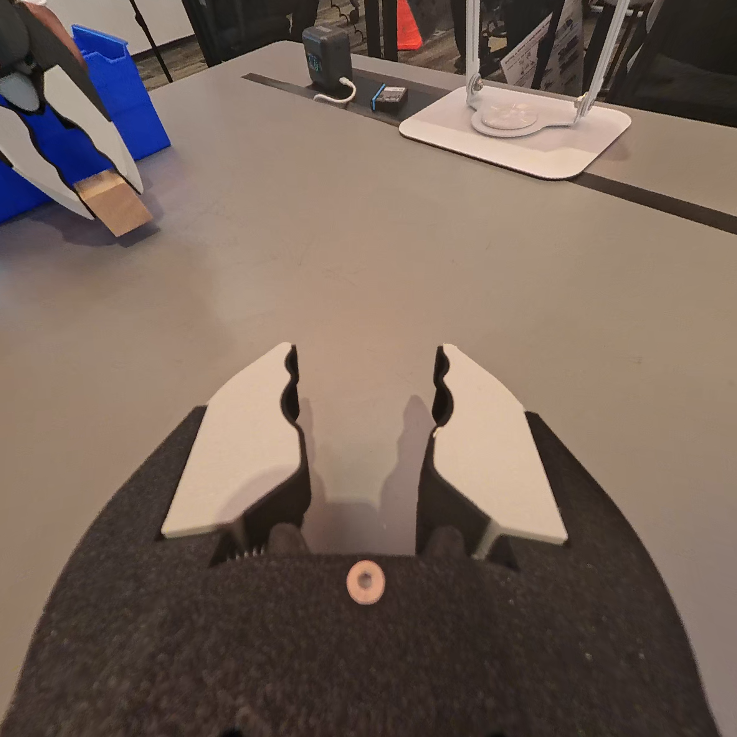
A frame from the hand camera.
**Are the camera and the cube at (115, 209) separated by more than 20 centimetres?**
yes

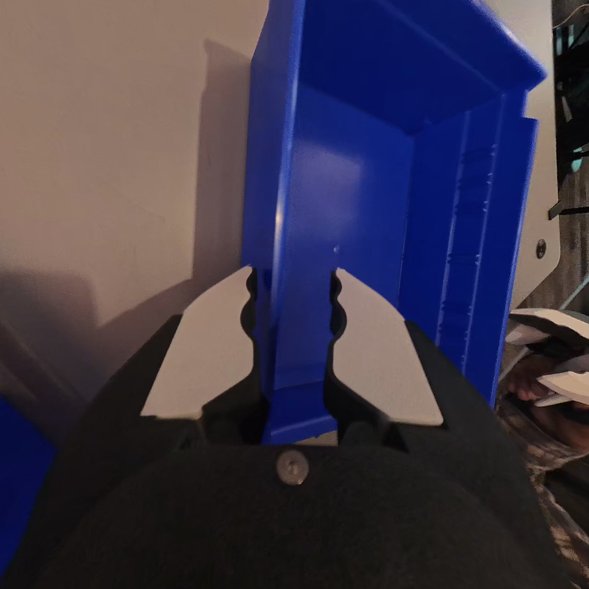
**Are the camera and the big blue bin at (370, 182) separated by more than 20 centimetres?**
yes

